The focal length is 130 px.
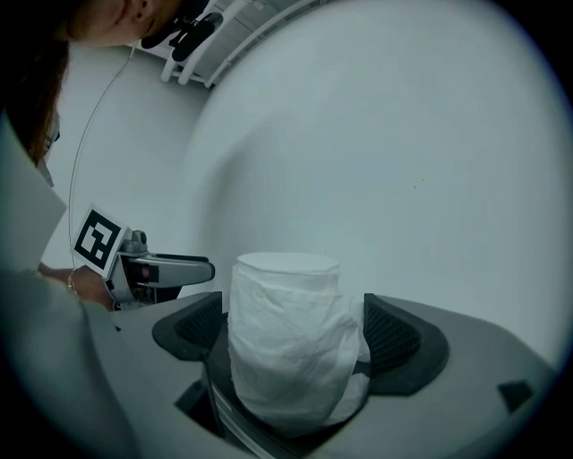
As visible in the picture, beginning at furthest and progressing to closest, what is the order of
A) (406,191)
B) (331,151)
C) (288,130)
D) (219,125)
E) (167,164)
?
(167,164) → (219,125) → (288,130) → (331,151) → (406,191)

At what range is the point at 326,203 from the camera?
14.7 centimetres

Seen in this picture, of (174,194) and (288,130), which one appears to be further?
(174,194)

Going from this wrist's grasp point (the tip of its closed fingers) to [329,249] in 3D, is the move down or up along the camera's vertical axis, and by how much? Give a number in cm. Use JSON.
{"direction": "up", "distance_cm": 3.1}

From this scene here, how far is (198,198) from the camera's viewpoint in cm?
41.5

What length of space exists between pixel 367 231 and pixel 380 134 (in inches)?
4.29

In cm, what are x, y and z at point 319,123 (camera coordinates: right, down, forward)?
(4.5, -14.9, 15.8)

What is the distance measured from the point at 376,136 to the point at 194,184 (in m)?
0.60

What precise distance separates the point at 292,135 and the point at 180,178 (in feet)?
3.06

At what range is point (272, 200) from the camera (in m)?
0.20

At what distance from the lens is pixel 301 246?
0.16m

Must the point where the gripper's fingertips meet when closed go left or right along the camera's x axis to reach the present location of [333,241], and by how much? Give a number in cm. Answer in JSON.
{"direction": "right", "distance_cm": 5.6}

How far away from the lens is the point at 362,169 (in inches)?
4.90

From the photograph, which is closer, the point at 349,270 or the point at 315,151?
the point at 349,270

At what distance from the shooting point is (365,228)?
120mm

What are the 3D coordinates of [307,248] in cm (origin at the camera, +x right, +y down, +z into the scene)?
(2.4, 2.2, 15.6)

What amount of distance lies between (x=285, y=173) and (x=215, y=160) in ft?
1.01

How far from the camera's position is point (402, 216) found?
3.95 inches

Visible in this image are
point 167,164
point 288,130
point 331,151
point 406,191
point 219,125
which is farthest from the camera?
point 167,164

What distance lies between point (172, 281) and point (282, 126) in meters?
0.28

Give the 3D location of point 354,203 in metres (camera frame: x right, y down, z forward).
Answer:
(0.069, -0.027, 0.128)

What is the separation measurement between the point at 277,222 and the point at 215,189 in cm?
24.9

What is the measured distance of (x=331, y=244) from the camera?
139 millimetres

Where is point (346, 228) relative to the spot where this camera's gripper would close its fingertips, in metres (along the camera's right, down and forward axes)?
(0.067, -0.055, 0.025)

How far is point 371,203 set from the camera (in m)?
0.12

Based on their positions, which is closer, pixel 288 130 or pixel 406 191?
pixel 406 191

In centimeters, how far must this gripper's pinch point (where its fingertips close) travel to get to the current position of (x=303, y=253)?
6.3
